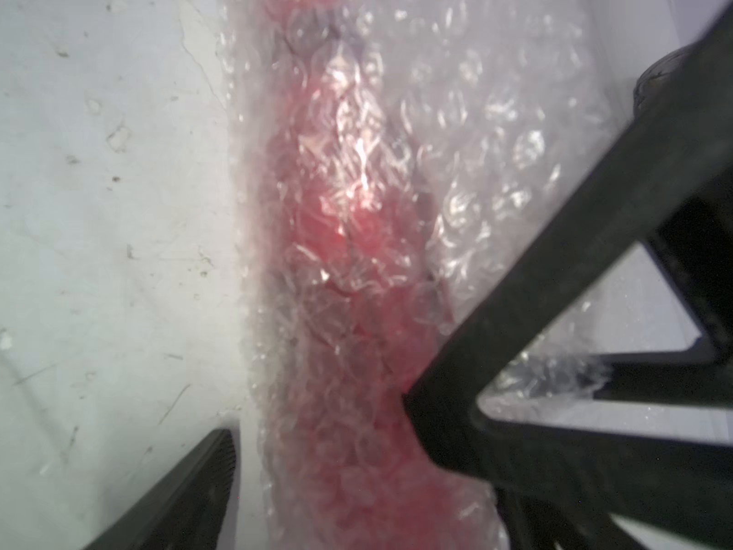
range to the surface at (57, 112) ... 3.2 inches
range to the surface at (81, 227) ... 3.2 inches
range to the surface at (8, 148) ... 2.9 inches
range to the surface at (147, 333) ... 3.5 inches
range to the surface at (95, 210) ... 3.3 inches
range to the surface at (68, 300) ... 3.1 inches
